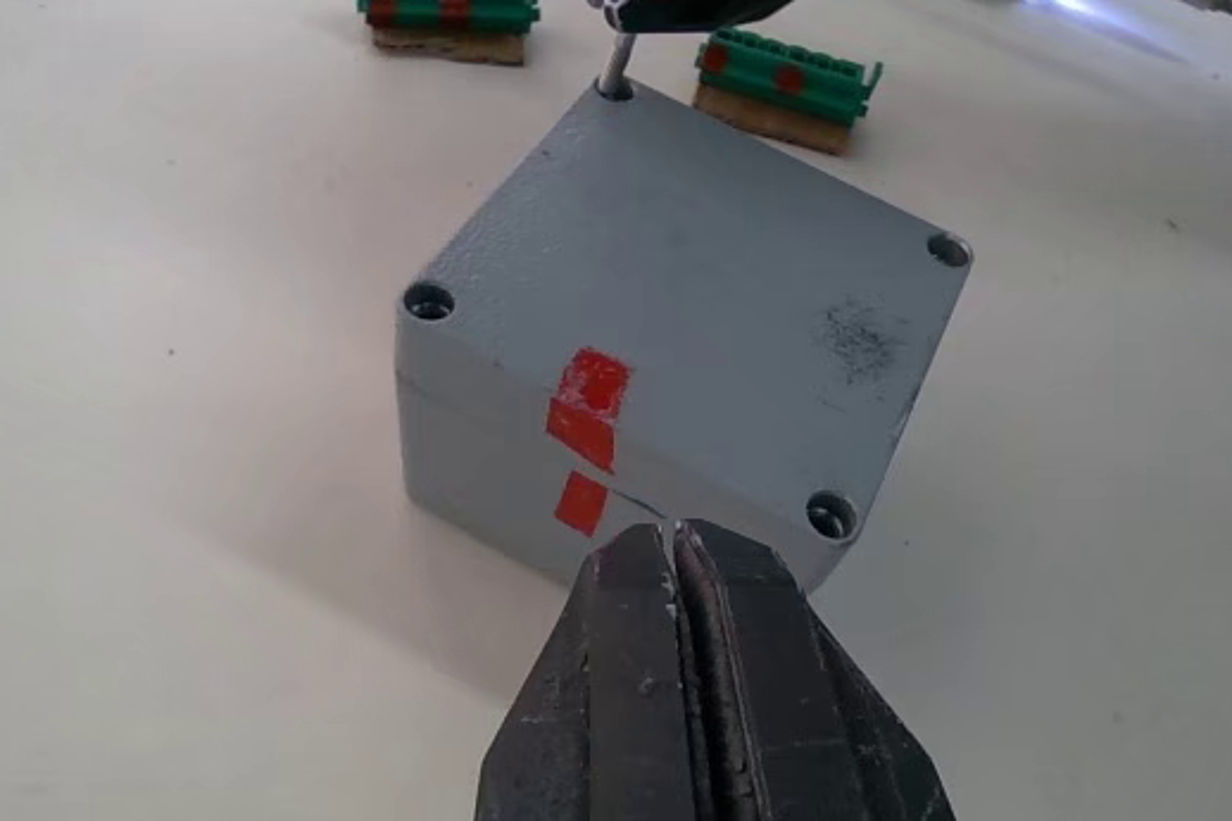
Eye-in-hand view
1. Point to the lid. (Use "n/a" if it's out of view.)
x=724, y=303
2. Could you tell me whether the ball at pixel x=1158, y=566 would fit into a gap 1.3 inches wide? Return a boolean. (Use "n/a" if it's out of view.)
n/a
3. Locate a small screw with one point. (Use "n/a" if it's out of view.)
x=621, y=65
